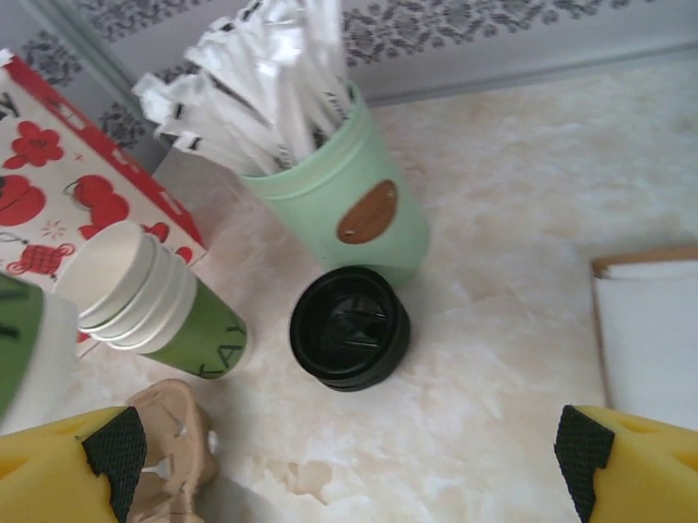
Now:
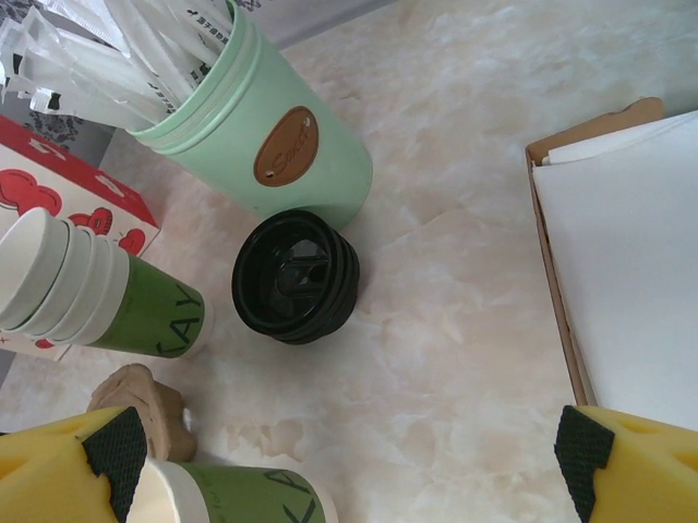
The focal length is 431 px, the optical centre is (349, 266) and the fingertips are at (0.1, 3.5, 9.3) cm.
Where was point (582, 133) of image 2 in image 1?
[643, 257]
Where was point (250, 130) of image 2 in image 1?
[344, 194]
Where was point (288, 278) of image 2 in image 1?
[342, 327]
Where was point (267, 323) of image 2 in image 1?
[318, 366]
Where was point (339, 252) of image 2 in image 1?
[399, 316]
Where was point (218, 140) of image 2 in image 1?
[317, 197]
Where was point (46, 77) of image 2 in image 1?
[195, 124]
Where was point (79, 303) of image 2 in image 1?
[151, 316]
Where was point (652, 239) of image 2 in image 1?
out of view
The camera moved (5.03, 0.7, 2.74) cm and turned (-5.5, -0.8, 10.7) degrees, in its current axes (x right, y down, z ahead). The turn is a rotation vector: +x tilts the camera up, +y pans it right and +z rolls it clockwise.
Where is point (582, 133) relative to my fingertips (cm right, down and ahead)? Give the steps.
In image 1: (643, 257)
Lens distortion: small
With the camera's turn undone = (643, 257) rotated by (5.5, 0.8, -10.7) degrees = (645, 159)
Parallax in x = 645 - 582 = 63 px
Pixels from centre = 645 - 349 = 296 px
Depth = (focal length × move right - pixels from centre × move ahead) / parallax = (431 × 5.03 - 296 × 2.74) / 63 = (2167.93 - 811.04) / 63 = 1356.89 / 63 = 21.5 cm
Right of the camera ≈ 11.8 cm
Down from the camera ≈ -6.7 cm
From the fingertips = (right, down, depth) - fingertips = (11.8, -6.7, 21.5) - (0.1, 3.5, 9.3) = (11.7, -10.2, 12.2) cm
Is that point where the fingertips would close? no
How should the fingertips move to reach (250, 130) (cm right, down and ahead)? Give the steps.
In image 1: (344, 194)
Lens distortion: small
With the camera's turn undone = (344, 194) rotated by (5.5, 0.8, -10.7) degrees = (332, 153)
Parallax in x = 332 - 250 = 82 px
Pixels from centre = 332 - 349 = -17 px
Depth = (focal length × move right - pixels from centre × move ahead) / parallax = (431 × 5.03 - (-17) × 2.74) / 82 = (2167.93 - (-46.58)) / 82 = 2214.51 / 82 = 27.0 cm
Right of the camera = (x - centre x) × depth / focal length = (250 - 349) × 27.0 / 431 = -6.2 cm
Down from the camera = (y - centre y) × depth / focal length = (130 - 266) × 27.0 / 431 = -8.5 cm
From the fingertips = (right, down, depth) - fingertips = (-6.2, -8.5, 27.0) - (0.1, 3.5, 9.3) = (-6.3, -12.0, 17.7) cm
Is that point where the fingertips would close? no
